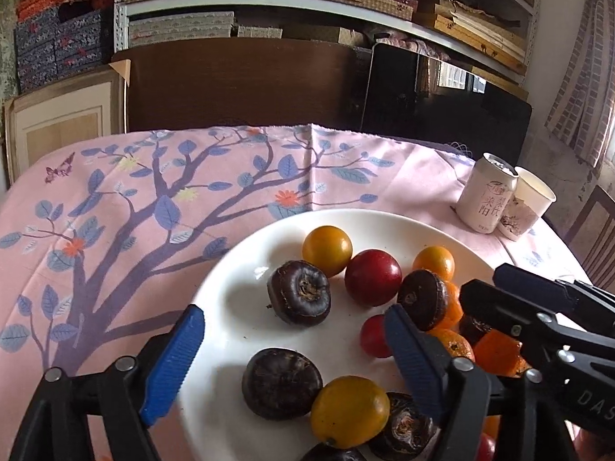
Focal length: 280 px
If the paper cup and the dark red apple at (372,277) traded places, would the dark red apple end up to the left or right of the paper cup?
a. left
b. right
b.
A sideways reach starts at the small red fruit at (372,339) and ends at the paper cup. Which image direction is that, right or left?
a. left
b. right
b.
In a depth map from this camera where larger values mean farther, would the small red fruit at (372,339) have a larger value than the paper cup?
a. no
b. yes
a.
